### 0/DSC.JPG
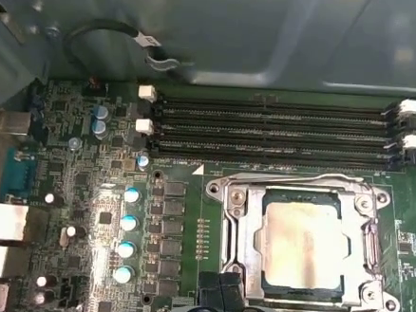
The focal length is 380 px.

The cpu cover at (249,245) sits 199 millimetres from the camera.
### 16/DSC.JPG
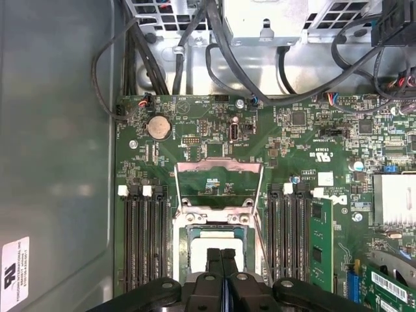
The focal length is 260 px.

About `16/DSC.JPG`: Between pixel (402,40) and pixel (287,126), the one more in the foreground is pixel (402,40).
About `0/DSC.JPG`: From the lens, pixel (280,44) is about 189 millimetres away.
